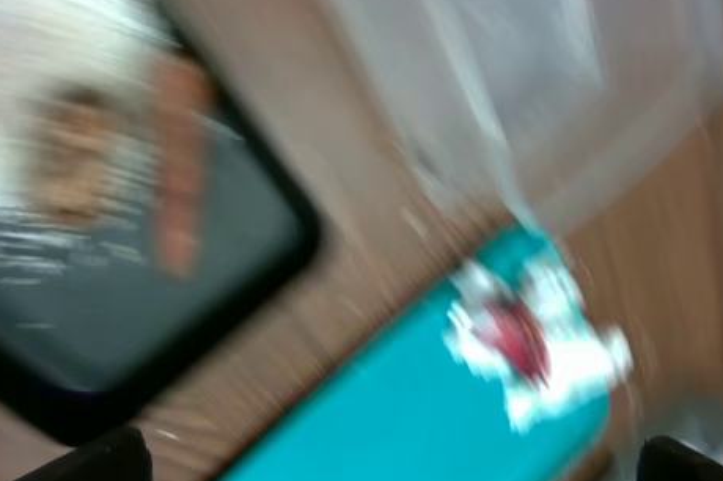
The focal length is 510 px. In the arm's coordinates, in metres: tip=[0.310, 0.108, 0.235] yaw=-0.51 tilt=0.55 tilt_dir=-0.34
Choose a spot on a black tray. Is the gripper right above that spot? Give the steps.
Black tray: at (76, 374)
Spot straight below the gripper: (173, 200)
Error right in the picture ≈ -0.065 m
Error up in the picture ≈ -0.096 m
Picture right, in the arm's axes = (cos(yaw), sin(yaw)) = (cos(-0.51), sin(-0.51)) = (0.873, -0.488)
Picture up, in the arm's axes = (-sin(yaw), cos(yaw)) = (0.488, 0.873)
Move = error right × picture right + error up × picture up = -0.065 × (0.873, -0.488) + (-0.096) × (0.488, 0.873) = (-0.104, -0.052) m
Target = tip + move = (0.310, 0.108) + (-0.104, -0.052) = (0.206, 0.056) m
Distance to move = √((-0.104)² + (-0.052)²) = 0.116 m
Lined up (within 0.02 m)? 0.116 ≥ 0.02, so no
